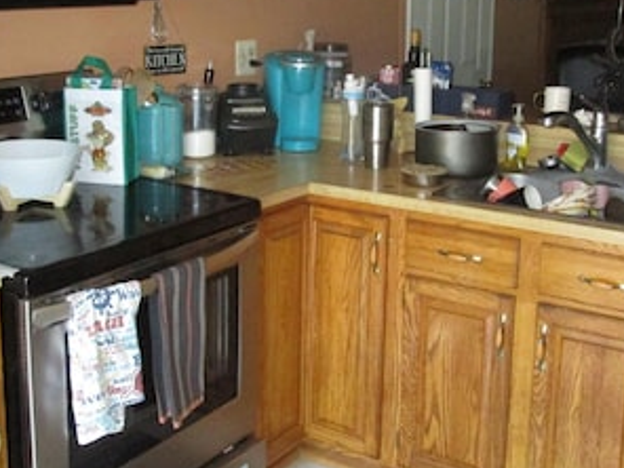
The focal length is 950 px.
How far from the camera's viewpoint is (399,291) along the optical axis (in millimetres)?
2571

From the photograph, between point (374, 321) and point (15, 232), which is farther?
point (374, 321)

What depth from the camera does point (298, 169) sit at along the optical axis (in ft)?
9.05

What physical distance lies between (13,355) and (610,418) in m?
1.38

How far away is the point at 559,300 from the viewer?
2.32 m

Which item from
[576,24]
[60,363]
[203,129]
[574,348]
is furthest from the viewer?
[576,24]

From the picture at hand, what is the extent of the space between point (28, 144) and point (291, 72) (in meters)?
0.91

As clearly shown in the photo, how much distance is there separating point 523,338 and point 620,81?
1370 millimetres

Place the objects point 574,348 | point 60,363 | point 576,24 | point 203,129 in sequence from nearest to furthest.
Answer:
point 60,363, point 574,348, point 203,129, point 576,24

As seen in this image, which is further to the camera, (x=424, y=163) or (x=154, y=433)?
(x=424, y=163)

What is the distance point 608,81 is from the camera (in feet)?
10.1

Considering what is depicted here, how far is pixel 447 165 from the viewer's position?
2.66 m

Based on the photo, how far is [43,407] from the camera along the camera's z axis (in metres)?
1.90

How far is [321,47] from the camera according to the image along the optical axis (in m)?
3.38

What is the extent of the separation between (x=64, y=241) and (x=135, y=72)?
95 cm

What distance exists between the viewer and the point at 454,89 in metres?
3.04

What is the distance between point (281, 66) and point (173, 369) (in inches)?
45.8

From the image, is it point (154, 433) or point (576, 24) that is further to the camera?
point (576, 24)

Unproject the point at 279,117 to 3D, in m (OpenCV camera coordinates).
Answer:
(-0.10, -0.37, 3.00)

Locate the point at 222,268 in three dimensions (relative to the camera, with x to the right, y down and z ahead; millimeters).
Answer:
(-211, 81, 2284)

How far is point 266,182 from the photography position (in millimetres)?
2599

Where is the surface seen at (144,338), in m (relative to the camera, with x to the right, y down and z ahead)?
(-0.37, 0.23, 2.13)

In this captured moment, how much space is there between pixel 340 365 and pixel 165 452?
0.66m
